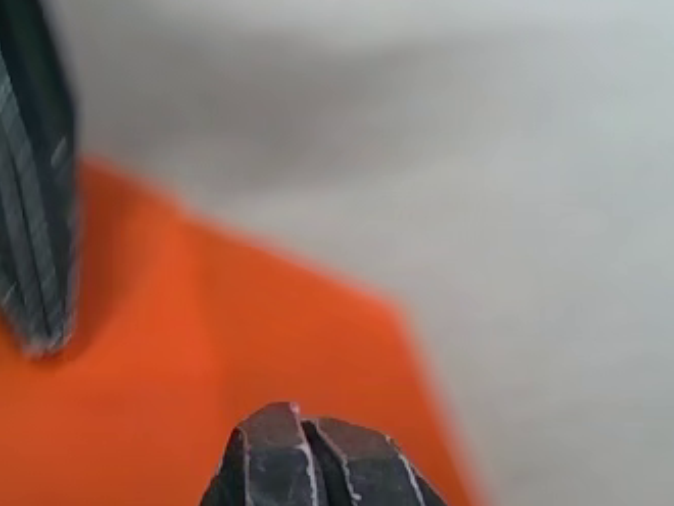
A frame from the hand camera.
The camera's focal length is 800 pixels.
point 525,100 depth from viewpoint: 19 cm
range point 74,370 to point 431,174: 8 cm
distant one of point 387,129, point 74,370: point 387,129
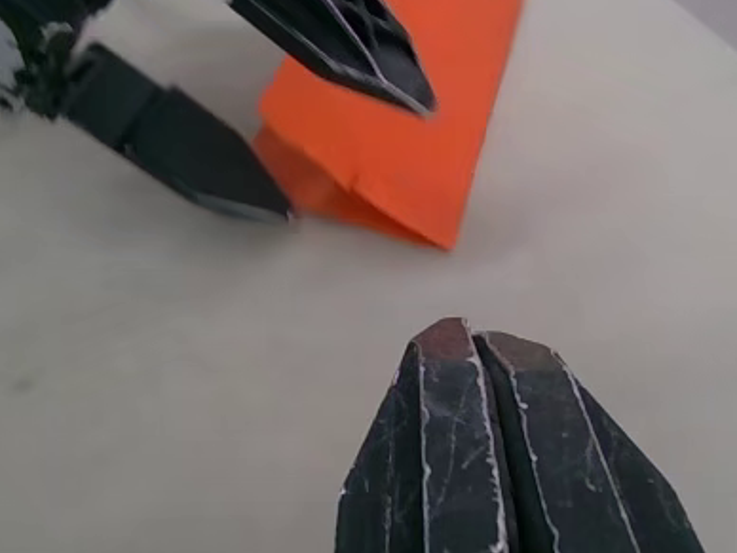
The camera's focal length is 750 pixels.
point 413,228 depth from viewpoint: 21 cm
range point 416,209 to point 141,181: 8 cm
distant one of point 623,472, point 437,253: point 437,253
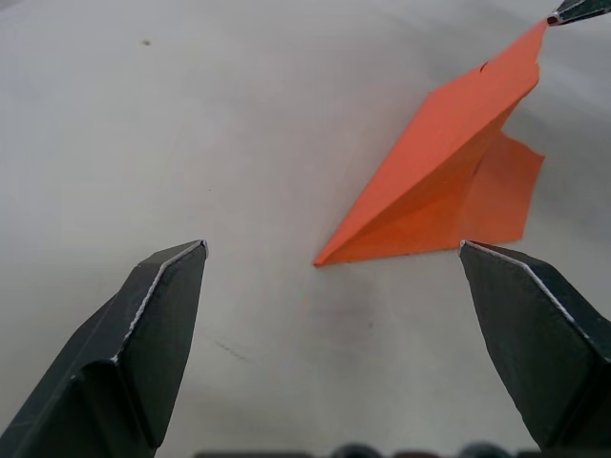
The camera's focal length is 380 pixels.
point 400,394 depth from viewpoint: 12 cm
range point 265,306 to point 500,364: 7 cm
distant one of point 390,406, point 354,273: point 354,273
